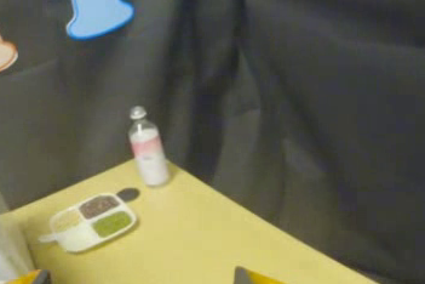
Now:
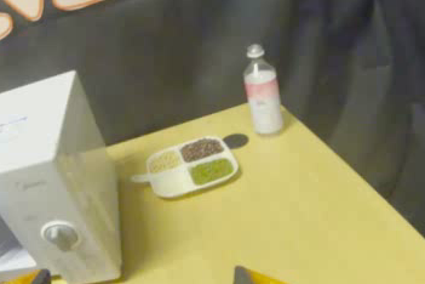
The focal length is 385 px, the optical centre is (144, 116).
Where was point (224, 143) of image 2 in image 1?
[119, 198]
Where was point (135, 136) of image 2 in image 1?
[33, 200]
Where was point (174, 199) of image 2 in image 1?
[83, 253]
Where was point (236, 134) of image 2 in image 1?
[128, 188]
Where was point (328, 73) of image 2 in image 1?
[203, 125]
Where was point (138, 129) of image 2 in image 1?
[36, 194]
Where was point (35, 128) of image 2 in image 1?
out of view
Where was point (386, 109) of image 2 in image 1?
[261, 148]
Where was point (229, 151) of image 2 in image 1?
[124, 204]
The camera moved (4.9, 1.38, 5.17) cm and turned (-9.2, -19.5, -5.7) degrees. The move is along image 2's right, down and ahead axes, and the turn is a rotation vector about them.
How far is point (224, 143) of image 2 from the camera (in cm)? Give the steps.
Same point in image 1: (119, 198)
Lens distortion: too large to triangulate
Depth by eye ≈ 73.6 cm
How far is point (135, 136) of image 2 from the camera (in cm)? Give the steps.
Same point in image 1: (33, 200)
Lens distortion: too large to triangulate
Depth by eye ≈ 86.7 cm
